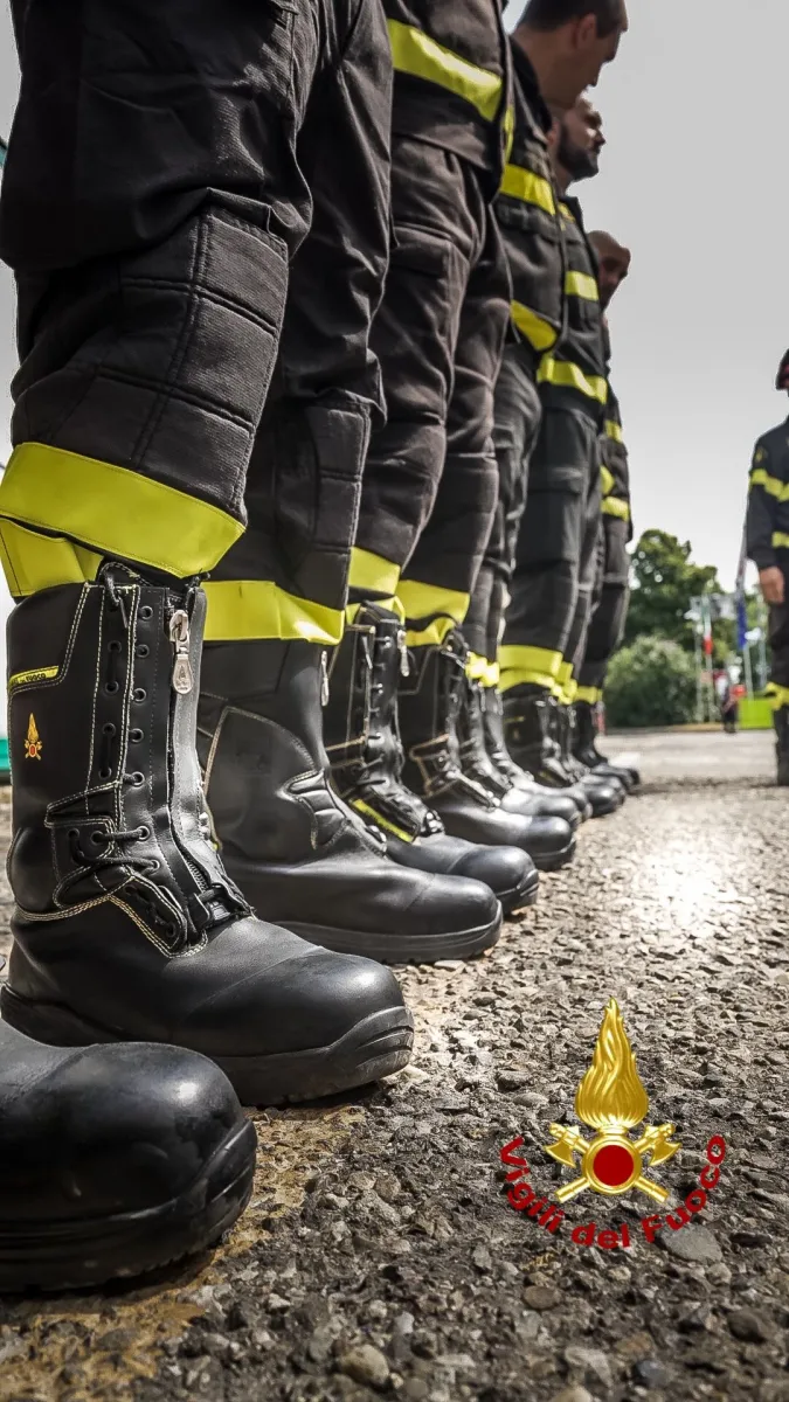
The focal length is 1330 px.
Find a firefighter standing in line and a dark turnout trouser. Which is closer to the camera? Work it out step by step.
Firefighter standing in line: pixel (562, 507), depth ≈ 312.0 cm
Dark turnout trouser: pixel (435, 393), depth ≈ 185.4 cm
Comparison: 185.4 < 312.0
Closer: dark turnout trouser
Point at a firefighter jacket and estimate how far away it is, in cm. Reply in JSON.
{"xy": [532, 220], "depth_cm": 267.4}
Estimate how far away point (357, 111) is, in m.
1.47
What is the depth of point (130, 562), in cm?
114.7
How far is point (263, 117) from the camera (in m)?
1.20
